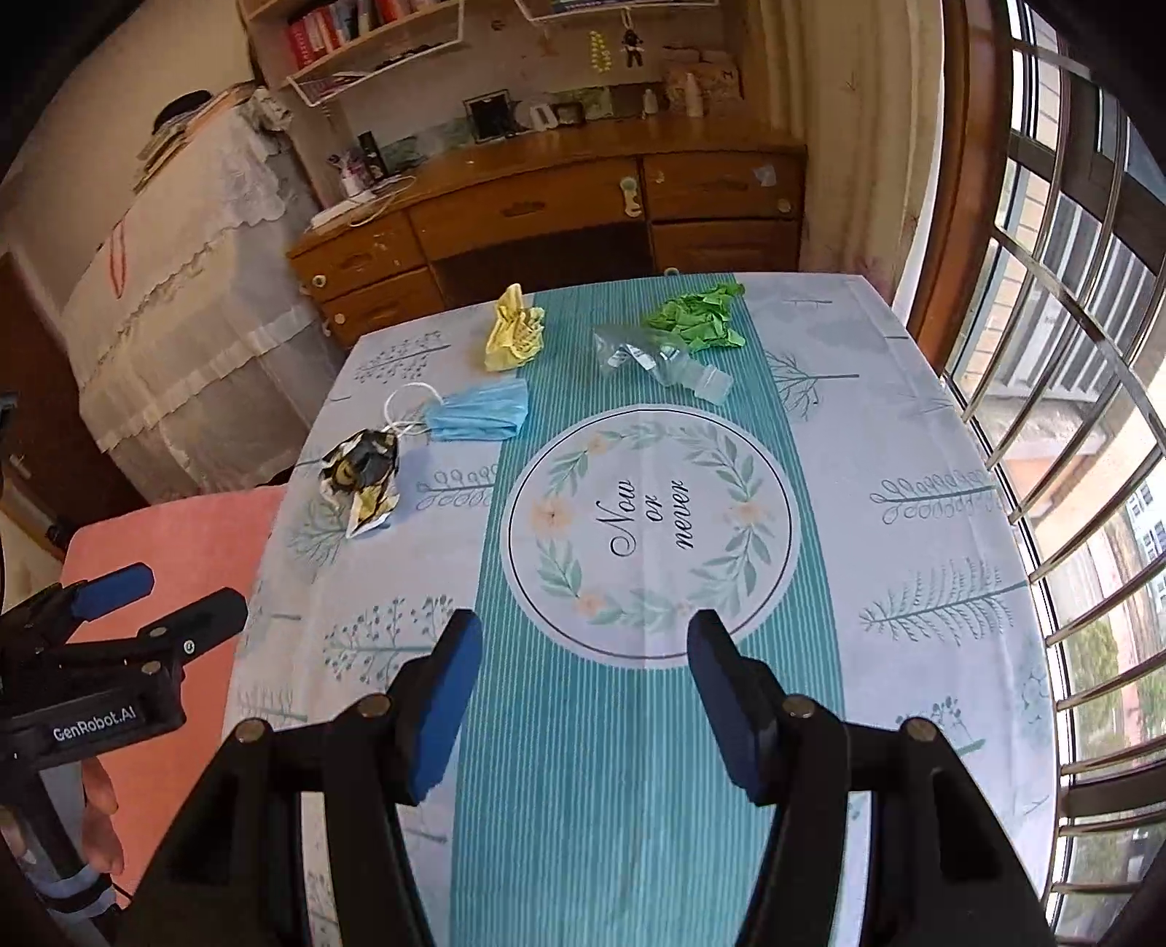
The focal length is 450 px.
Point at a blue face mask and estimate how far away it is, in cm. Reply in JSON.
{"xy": [492, 412], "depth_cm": 34.5}
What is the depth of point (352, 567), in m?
0.314
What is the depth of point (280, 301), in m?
0.863
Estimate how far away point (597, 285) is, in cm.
45.7
